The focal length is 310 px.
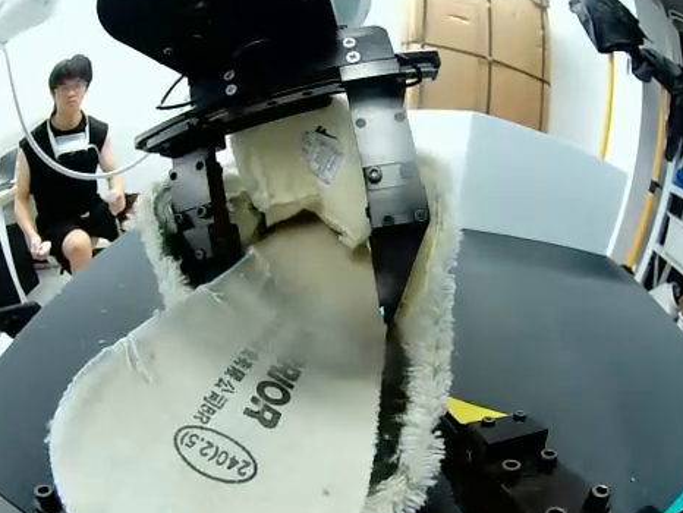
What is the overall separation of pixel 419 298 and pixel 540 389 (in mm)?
118

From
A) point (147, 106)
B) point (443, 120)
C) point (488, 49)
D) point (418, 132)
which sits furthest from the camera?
point (147, 106)

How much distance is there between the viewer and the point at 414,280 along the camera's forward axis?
97mm

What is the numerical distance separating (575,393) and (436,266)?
0.466 ft

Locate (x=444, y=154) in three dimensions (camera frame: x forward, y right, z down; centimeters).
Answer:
(38.8, 14.0, -14.0)

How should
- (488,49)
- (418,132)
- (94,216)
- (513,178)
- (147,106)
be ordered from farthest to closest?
1. (147,106)
2. (488,49)
3. (94,216)
4. (418,132)
5. (513,178)

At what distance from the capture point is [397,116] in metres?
0.101

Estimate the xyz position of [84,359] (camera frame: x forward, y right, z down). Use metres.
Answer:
(0.125, -0.148, 0.055)

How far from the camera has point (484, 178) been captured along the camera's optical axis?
329 mm

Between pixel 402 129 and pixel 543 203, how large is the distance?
0.336 m

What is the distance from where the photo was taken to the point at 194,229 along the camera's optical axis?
0.384 ft

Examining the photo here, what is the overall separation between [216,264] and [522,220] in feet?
1.209

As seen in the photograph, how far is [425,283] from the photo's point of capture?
0.298 feet

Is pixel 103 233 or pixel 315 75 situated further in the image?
pixel 103 233

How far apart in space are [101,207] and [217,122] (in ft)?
4.348

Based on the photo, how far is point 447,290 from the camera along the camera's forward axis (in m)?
0.091

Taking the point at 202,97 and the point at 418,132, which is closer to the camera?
the point at 202,97

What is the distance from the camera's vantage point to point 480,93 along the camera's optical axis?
1237mm

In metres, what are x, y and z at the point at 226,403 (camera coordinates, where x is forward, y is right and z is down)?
(0.071, -0.030, 0.038)

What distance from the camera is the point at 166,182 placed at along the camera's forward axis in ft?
0.392

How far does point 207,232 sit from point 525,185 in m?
0.361

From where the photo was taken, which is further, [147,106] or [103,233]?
[147,106]

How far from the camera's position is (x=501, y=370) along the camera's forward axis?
15.2 centimetres
